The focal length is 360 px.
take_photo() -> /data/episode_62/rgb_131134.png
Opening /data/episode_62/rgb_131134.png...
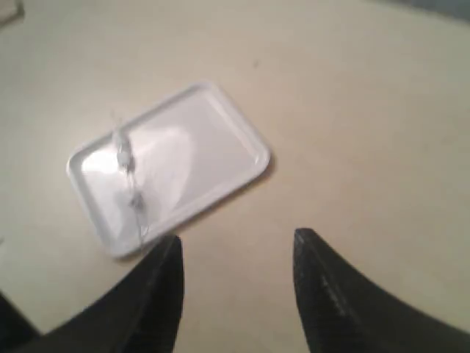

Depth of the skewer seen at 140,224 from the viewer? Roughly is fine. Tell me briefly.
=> Roughly 48 centimeters from the viewpoint.
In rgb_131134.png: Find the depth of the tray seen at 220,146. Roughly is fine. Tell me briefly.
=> Looks like 51 centimeters.
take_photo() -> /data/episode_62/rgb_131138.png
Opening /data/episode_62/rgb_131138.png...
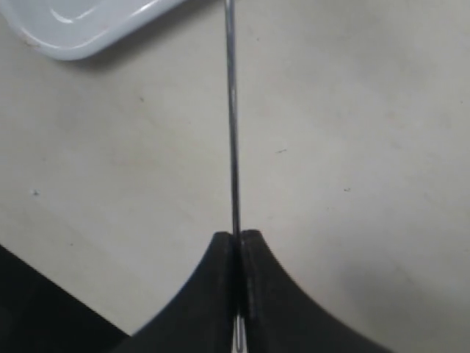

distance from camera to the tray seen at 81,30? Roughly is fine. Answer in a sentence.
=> I'd say 18 centimeters.
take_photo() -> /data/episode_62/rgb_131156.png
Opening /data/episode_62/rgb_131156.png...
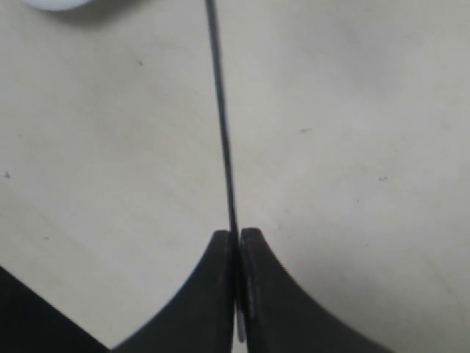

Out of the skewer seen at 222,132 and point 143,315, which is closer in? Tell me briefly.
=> Going with the skewer seen at 222,132.
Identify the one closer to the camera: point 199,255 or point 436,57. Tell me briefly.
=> point 436,57
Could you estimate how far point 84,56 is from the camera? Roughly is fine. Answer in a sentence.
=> The camera is 16 centimeters from point 84,56.
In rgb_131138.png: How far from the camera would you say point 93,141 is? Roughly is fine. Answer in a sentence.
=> Its depth is about 20 centimeters.
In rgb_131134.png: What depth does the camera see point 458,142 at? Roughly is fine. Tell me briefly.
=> Depth: 44 centimeters.
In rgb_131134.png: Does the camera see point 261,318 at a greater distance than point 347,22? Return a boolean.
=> False
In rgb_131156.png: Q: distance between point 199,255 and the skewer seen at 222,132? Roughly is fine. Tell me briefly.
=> Straight line: 6 centimeters.
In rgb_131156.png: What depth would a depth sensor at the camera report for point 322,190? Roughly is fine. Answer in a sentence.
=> Point 322,190 sits about 16 centimeters away.
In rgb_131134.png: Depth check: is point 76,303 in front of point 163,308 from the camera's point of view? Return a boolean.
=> False
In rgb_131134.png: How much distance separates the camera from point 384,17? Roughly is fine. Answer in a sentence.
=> I'd estimate 55 centimeters.
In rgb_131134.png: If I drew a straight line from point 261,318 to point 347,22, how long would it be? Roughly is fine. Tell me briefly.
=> Estimated: 44 centimeters.
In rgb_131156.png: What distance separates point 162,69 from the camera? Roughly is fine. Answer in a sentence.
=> That's 16 centimeters.
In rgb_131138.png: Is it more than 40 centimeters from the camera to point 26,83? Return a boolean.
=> False
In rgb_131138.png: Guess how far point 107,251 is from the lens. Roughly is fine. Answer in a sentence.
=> I'd say 22 centimeters.
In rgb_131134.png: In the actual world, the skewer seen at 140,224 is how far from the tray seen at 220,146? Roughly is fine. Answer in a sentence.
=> That's roughly 15 centimeters.
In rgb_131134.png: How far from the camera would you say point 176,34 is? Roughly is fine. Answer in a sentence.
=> The depth is 62 centimeters.
